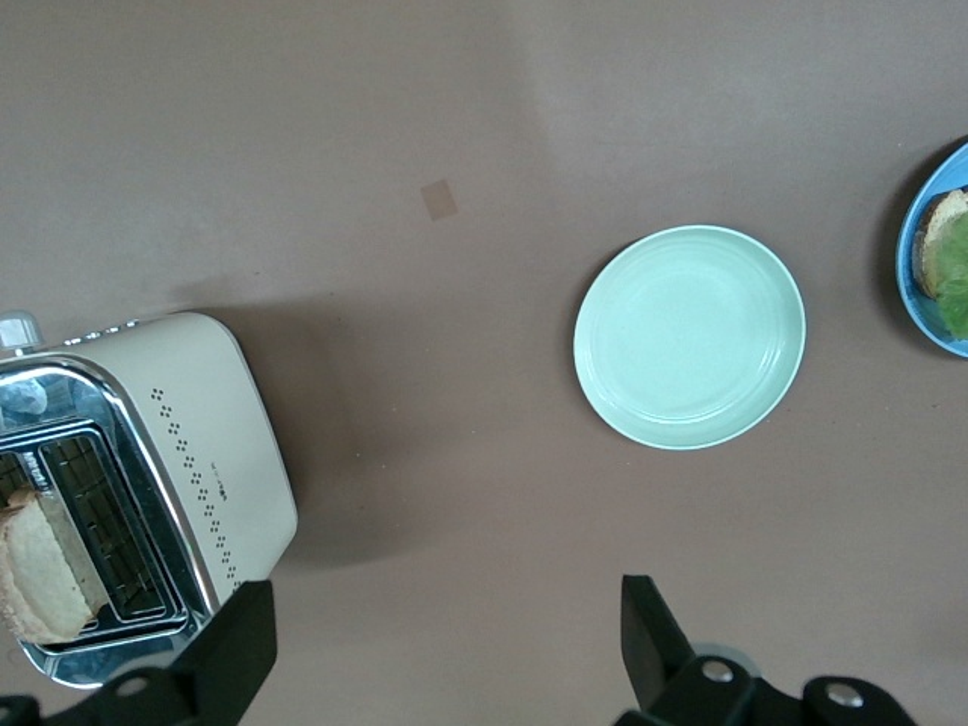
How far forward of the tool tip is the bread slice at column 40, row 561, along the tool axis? 20.6 cm.
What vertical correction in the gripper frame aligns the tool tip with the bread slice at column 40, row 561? 8.1 cm down.
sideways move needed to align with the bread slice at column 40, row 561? 28.1 cm to the left.
